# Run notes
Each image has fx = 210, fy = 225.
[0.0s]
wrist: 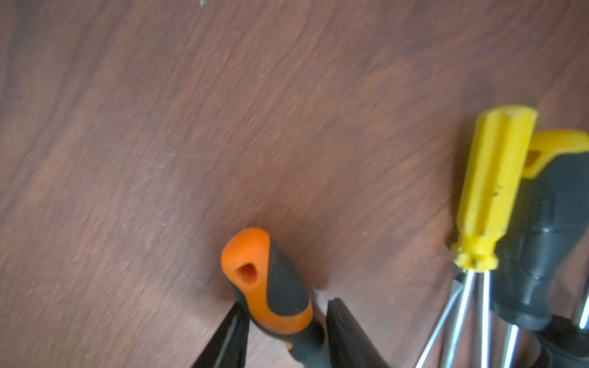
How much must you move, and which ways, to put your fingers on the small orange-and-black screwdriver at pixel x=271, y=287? 0.3 inches left, 1.0 inches up, 0.4 inches back
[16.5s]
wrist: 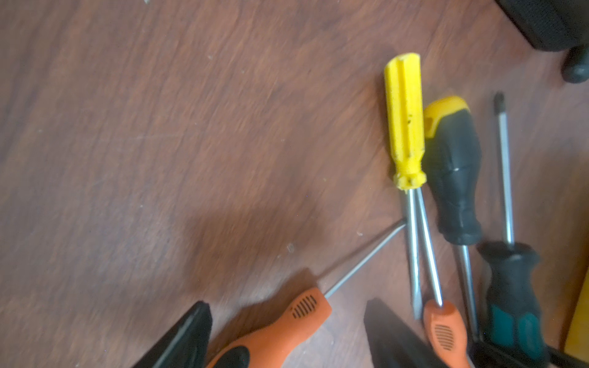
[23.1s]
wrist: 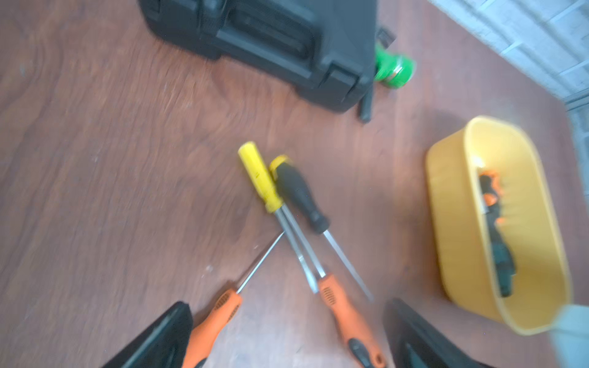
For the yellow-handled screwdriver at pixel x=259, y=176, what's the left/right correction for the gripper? 1.2 inches left
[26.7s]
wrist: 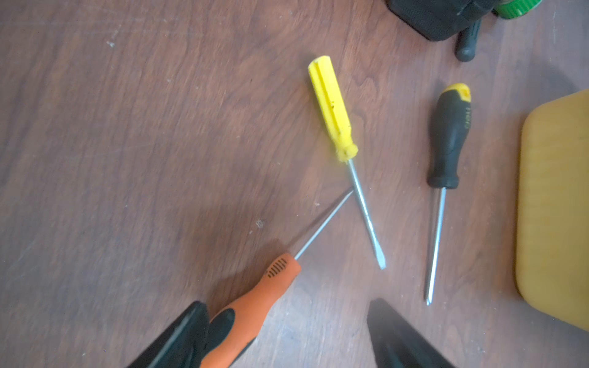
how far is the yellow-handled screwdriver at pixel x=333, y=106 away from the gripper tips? 4.7 inches
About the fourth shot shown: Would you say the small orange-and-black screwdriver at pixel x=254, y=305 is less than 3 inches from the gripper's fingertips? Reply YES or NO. YES
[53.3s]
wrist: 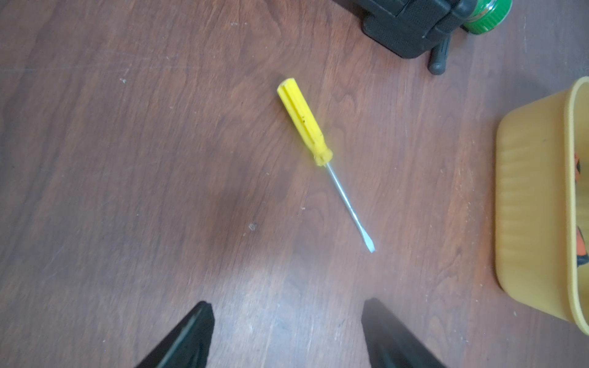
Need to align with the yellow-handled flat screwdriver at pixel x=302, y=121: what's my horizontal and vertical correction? 0.4 inches right, 2.3 inches up
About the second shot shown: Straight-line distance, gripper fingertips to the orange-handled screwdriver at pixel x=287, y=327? 0.9 inches
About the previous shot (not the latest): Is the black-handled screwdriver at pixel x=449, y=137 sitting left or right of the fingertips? Right
